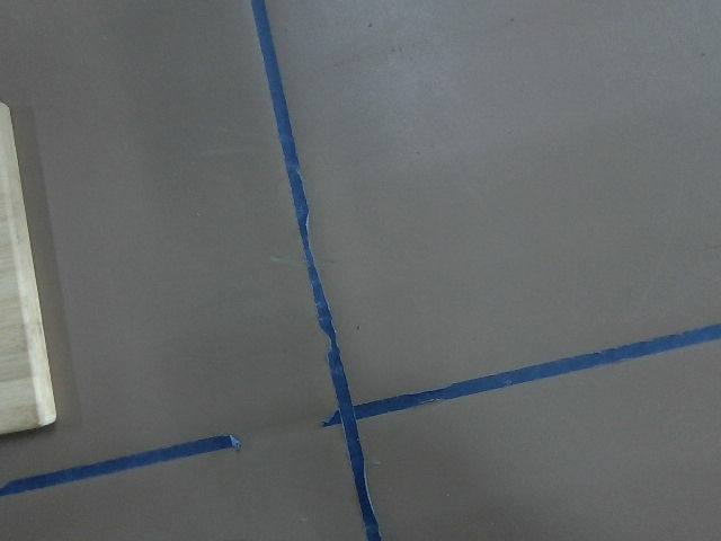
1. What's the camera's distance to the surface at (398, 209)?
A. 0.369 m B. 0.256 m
A
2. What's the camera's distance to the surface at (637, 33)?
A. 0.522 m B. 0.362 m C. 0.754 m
B
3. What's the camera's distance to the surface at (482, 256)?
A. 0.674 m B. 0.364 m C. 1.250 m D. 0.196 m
B
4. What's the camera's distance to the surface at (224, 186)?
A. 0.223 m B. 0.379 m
B
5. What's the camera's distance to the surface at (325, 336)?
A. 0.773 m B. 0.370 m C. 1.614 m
B
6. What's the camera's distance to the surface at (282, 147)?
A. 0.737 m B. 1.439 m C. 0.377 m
C
